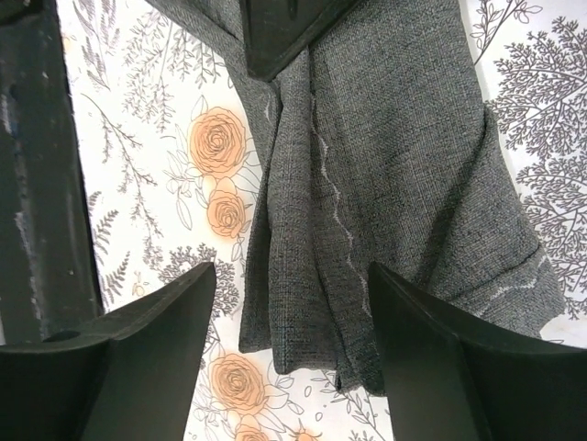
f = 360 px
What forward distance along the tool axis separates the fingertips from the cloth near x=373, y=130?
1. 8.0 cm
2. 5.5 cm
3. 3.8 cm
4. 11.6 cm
2
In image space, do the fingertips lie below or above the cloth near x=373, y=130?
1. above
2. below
2
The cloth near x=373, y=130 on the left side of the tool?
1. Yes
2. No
2
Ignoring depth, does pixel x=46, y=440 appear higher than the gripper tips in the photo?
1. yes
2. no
2
